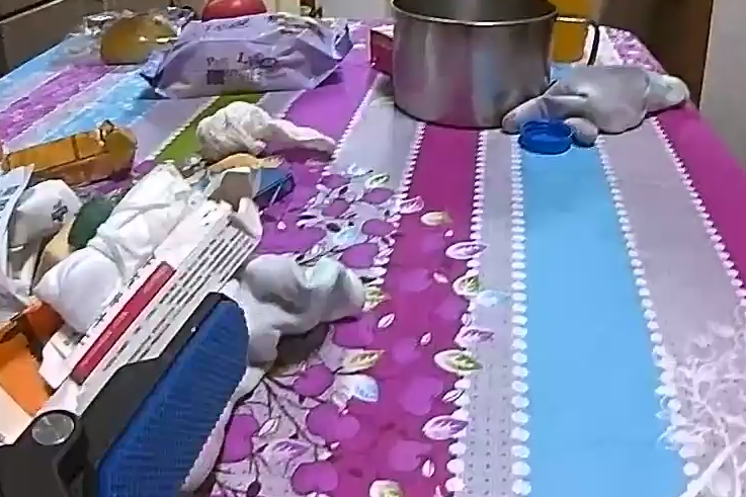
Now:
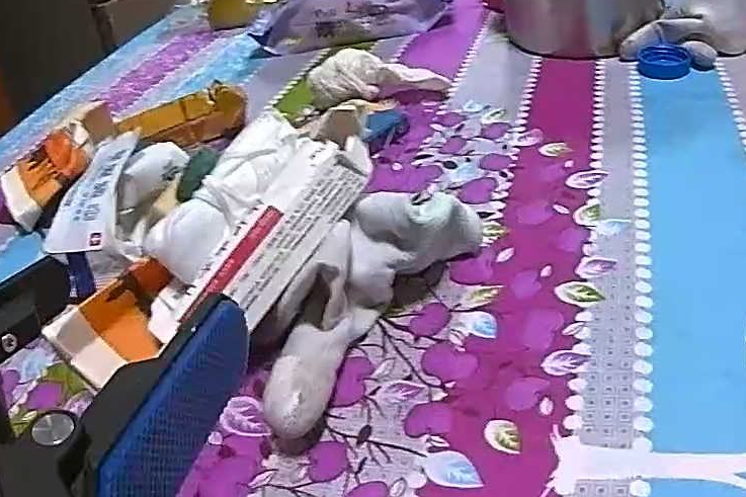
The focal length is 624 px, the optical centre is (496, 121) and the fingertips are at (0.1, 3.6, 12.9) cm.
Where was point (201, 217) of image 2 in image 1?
[95, 266]
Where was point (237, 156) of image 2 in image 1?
[131, 207]
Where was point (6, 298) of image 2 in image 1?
out of view
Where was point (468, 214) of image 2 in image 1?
[351, 279]
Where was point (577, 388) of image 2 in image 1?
[457, 452]
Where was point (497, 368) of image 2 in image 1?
[379, 431]
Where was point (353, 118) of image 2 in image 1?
[248, 182]
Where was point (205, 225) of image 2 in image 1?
[99, 274]
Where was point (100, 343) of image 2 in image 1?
out of view
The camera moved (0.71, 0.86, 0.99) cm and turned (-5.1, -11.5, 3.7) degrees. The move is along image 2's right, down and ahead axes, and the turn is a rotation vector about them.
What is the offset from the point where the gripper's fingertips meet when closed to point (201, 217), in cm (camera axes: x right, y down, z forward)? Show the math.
Match in image 1: (95, 266)
Lens distortion: too large to triangulate
Depth ≈ 24.3 cm
Right of the camera ≈ -12.6 cm
Down from the camera ≈ 4.1 cm
Offset = (right, down, depth) - fingertips = (-12.6, 4.1, 24.3) - (0.1, 3.6, 12.9) = (-12.7, 0.5, 11.4) cm
Between the fingers? no
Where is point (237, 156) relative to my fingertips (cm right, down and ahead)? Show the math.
Match in image 1: (131, 207)
Lens distortion: too large to triangulate
Depth ≈ 26.0 cm
Right of the camera ≈ -11.5 cm
Down from the camera ≈ 1.6 cm
Offset = (right, down, depth) - fingertips = (-11.5, 1.6, 26.0) - (0.1, 3.6, 12.9) = (-11.6, -2.0, 13.1) cm
Between the fingers? no
